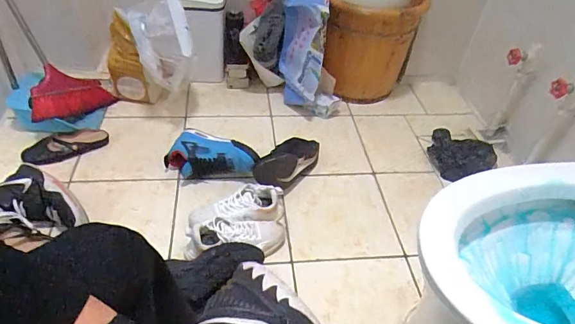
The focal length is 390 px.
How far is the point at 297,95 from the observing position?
1.377 meters

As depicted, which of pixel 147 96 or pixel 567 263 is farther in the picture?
pixel 147 96

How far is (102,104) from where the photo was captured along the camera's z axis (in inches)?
53.38

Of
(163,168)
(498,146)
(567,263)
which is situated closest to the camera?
(567,263)

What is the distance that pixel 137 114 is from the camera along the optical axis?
4.397ft

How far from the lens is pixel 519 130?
48.14 inches

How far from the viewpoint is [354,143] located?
1303mm

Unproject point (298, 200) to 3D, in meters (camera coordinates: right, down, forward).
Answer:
(0.030, 0.109, 1.081)

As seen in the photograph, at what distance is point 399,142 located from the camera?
1.325 meters

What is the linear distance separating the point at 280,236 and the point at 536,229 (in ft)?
1.837

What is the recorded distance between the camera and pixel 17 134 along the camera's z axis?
4.108 ft

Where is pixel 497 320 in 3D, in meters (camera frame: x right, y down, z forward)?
(0.259, 0.195, 0.476)

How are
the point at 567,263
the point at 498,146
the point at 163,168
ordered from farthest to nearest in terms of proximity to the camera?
the point at 498,146, the point at 163,168, the point at 567,263

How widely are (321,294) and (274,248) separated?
15.8 centimetres

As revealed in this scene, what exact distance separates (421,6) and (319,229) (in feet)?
2.497

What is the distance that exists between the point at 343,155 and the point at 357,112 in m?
0.272

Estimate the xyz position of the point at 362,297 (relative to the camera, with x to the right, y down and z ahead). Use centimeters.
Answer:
(17.9, 32.3, 91.9)

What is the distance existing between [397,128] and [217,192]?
0.684 meters

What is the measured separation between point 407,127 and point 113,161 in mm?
993

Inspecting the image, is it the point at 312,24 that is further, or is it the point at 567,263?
the point at 312,24

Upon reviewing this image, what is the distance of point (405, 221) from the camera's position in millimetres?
1105

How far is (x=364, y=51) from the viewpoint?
130.4 cm

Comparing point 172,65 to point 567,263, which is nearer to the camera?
point 567,263
